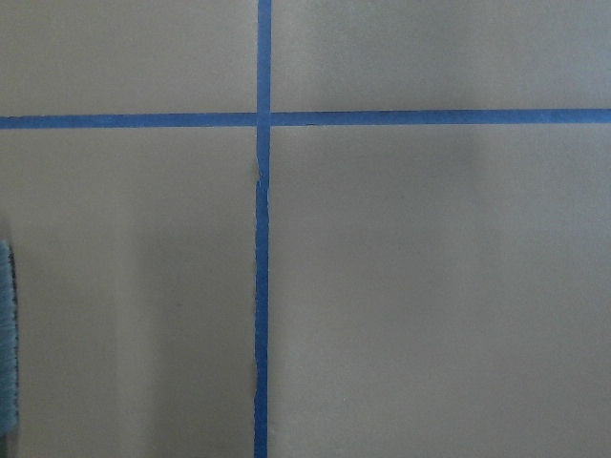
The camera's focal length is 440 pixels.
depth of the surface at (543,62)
Approx. 31.2 cm.
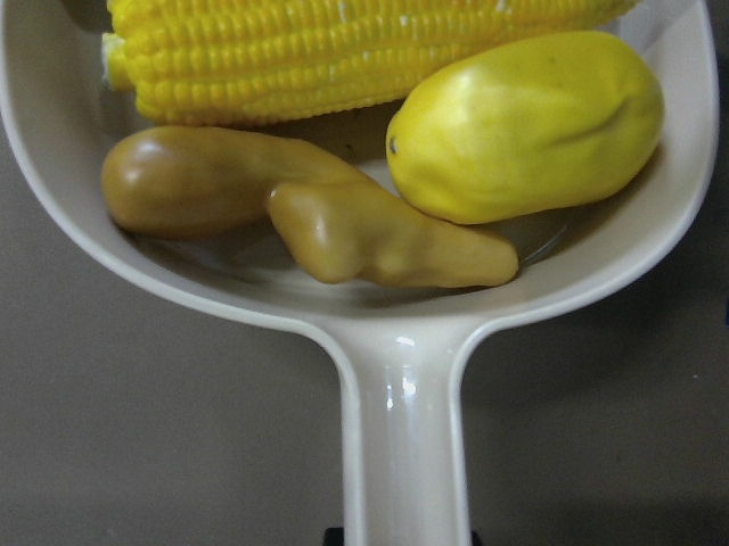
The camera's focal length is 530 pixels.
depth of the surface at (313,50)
Approx. 16.9 cm.
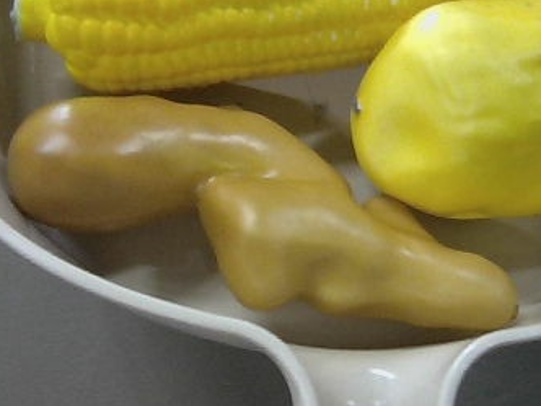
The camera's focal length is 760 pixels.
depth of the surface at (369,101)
Approx. 19.8 cm.
